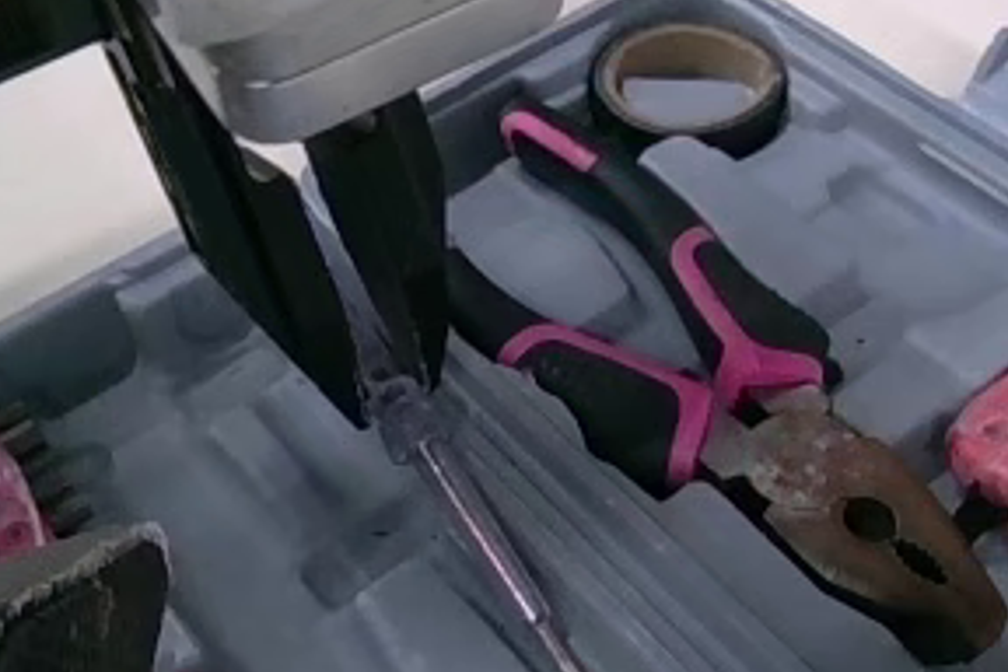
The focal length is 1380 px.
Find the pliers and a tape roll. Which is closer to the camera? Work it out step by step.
Pliers: at (747, 425), depth ≈ 24.8 cm
Tape roll: at (677, 75), depth ≈ 31.3 cm
Depths: 24.8 < 31.3
Closer: pliers
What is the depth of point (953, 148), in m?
0.280
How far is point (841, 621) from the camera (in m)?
0.220
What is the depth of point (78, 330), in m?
0.273
